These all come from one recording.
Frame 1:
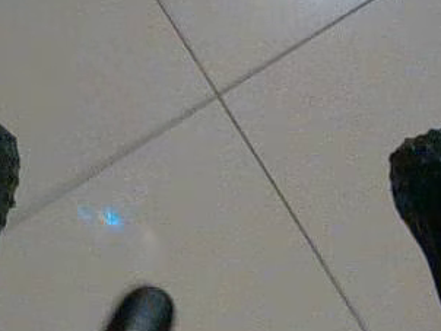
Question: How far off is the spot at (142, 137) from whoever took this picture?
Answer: approx. 635 mm

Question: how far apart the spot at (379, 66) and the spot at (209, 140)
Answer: approx. 207 mm

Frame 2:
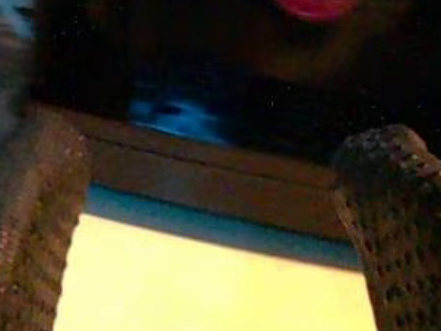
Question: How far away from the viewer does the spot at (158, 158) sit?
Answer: approx. 304 mm

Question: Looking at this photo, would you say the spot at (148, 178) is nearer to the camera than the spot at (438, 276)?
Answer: no

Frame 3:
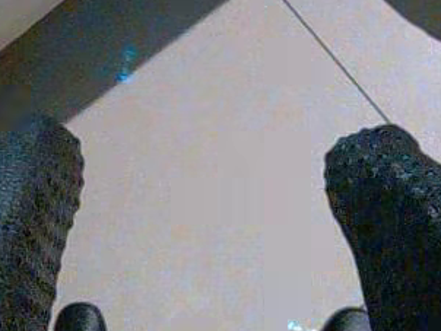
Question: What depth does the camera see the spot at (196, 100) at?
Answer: approx. 715 mm

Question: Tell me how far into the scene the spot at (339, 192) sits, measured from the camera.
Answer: approx. 104 mm

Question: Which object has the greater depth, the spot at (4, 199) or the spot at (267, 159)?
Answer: the spot at (267, 159)

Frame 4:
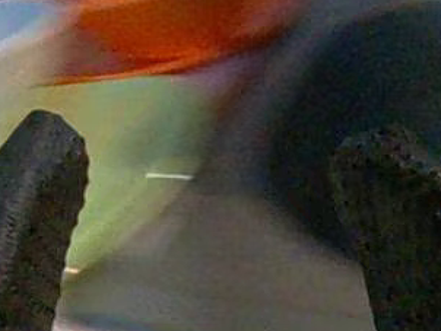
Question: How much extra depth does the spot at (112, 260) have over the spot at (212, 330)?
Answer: approx. 35 mm

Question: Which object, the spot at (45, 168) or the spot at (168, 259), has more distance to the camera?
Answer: the spot at (168, 259)

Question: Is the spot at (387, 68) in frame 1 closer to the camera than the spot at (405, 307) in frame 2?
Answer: no

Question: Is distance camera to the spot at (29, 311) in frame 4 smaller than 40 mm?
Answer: no

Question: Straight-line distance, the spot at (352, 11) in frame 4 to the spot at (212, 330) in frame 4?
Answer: approx. 331 mm

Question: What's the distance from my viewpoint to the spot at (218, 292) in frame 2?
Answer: approx. 264 mm

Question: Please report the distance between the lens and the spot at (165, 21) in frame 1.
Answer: approx. 637 mm

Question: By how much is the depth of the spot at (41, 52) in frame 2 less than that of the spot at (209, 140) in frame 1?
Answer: 348 mm

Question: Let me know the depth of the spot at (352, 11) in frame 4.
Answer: approx. 444 mm

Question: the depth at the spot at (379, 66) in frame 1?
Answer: approx. 662 mm

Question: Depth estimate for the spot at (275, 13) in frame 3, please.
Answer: approx. 706 mm

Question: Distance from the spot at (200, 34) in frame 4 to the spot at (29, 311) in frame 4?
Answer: approx. 308 mm

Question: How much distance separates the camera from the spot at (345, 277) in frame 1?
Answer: approx. 651 mm

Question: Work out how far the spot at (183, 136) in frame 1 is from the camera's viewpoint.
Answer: approx. 640 mm

